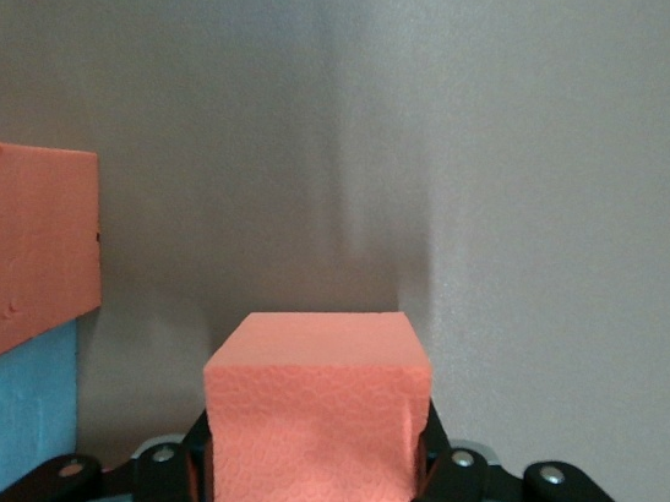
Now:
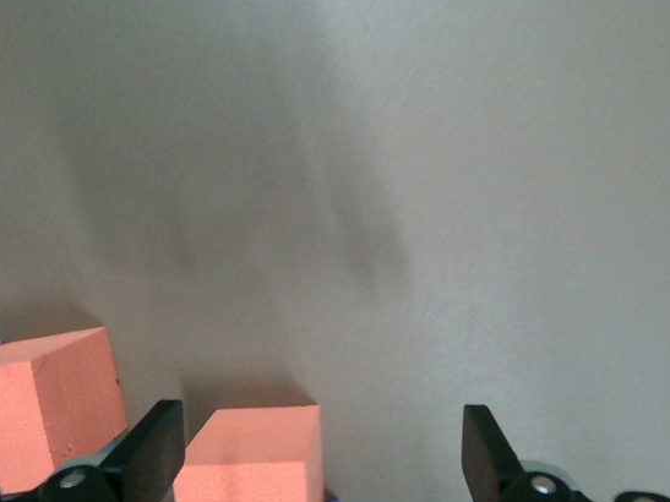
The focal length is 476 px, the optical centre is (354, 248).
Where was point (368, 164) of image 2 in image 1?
[531, 9]
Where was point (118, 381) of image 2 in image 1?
[98, 238]
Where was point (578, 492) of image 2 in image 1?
on the gripper
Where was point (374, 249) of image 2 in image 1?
[508, 133]
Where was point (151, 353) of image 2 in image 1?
[156, 208]
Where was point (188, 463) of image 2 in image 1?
[217, 366]
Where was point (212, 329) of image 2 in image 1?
[253, 194]
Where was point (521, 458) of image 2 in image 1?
[617, 454]
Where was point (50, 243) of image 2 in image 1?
[35, 6]
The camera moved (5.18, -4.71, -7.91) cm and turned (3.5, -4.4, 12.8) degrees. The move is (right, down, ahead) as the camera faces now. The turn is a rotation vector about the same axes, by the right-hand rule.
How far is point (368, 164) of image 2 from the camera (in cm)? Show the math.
Match in image 1: (531, 9)
Lens distortion: small
Corrected for the turn = (531, 9) rotated by (-3.5, 4.4, -12.8) degrees = (513, 2)
Disparity in y = 2 - 164 = -162 px
Pixels from centre = 2 - 248 = -246 px
Depth = (focal length * move down - pixels from centre * move ahead) / disparity = (476 * (-4.71) - (-246) * (-7.91)) / (-162) = (-2241.96 - 1945.86) / (-162) = -4187.82 / (-162) = 25.9 cm
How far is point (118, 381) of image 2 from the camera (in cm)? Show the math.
Match in image 1: (98, 238)
Lens distortion: small
Corrected for the turn = (98, 238) rotated by (-3.5, 4.4, -12.8) degrees = (149, 318)
Disparity in y = 318 - 381 = -63 px
Pixels from centre = 318 - 248 = 70 px
Depth = (focal length * move down - pixels from centre * move ahead) / disparity = (476 * (-4.71) - 70 * (-7.91)) / (-63) = (-2241.96 - (-553.7)) / (-63) = -1688.26 / (-63) = 26.8 cm
